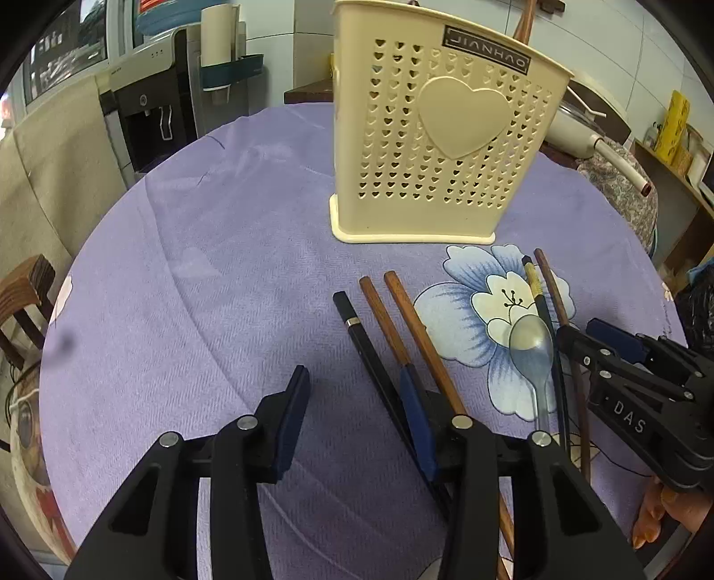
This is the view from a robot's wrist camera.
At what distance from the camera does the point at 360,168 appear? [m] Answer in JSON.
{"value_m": 0.142}
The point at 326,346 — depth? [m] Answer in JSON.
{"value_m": 0.139}
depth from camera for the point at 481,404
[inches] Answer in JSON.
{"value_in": 4.9}
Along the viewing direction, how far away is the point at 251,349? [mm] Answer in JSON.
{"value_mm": 134}
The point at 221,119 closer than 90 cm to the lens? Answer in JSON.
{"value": true}
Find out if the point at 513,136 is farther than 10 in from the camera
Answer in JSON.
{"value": false}
